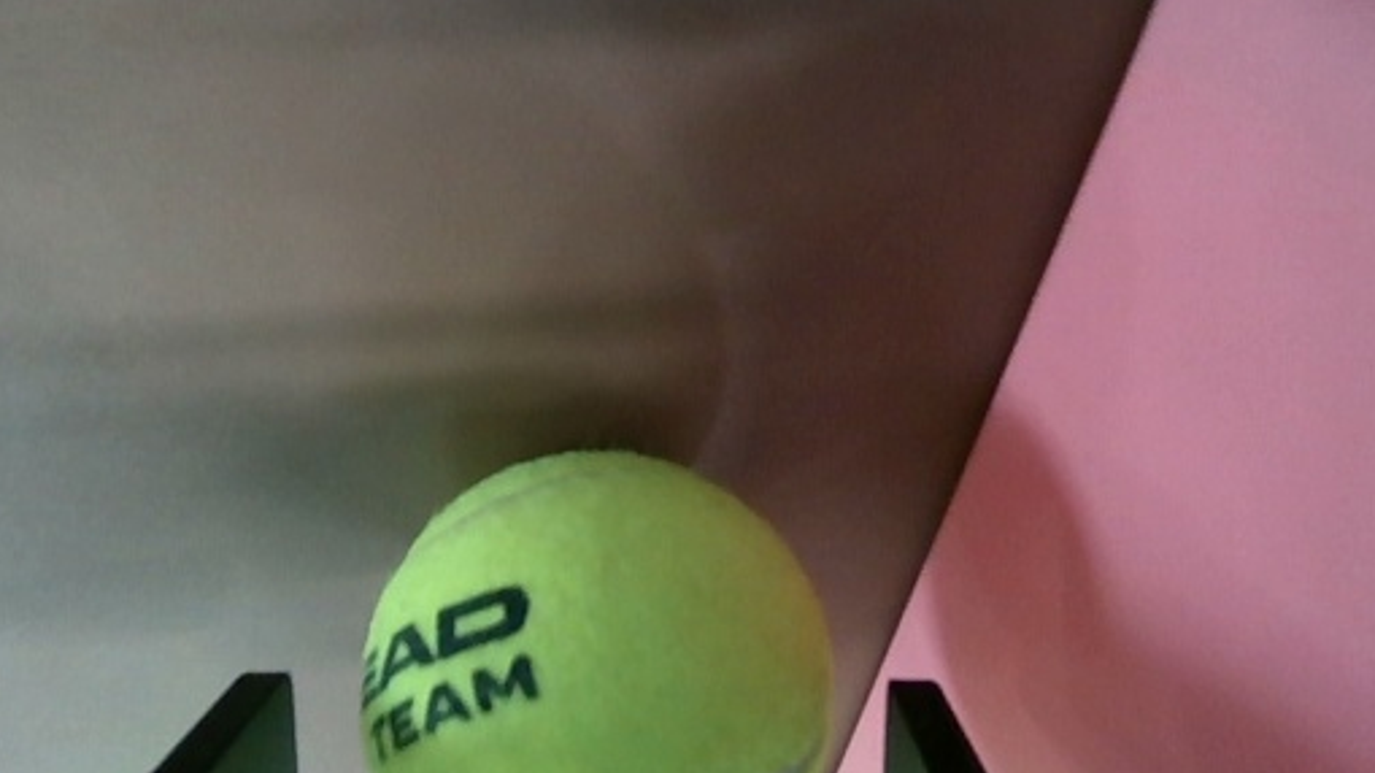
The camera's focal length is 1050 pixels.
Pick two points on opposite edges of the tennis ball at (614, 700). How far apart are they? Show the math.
True size ≈ 5.9 cm
Endpoints: (363, 700), (827, 700)
Size in the image = 827 − 363 = 464 px
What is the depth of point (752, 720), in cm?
12.3
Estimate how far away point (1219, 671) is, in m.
0.114
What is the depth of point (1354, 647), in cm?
9.6
